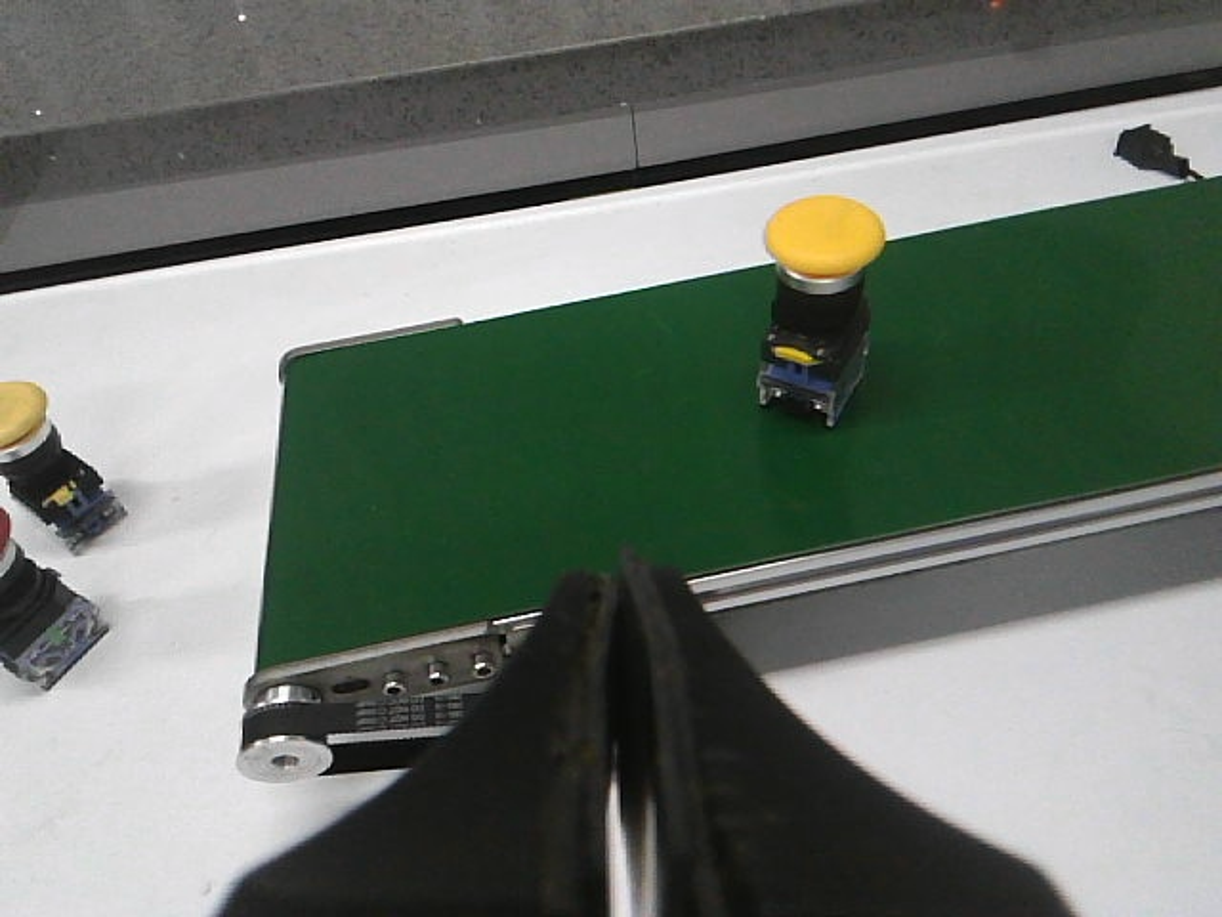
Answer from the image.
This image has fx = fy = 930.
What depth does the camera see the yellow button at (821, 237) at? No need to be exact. 29 cm
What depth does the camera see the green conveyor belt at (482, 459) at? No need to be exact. 35 cm
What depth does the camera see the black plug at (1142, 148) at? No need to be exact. 54 cm
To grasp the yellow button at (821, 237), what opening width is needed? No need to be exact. 4 cm
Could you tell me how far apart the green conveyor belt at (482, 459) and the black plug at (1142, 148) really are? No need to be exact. 43 cm
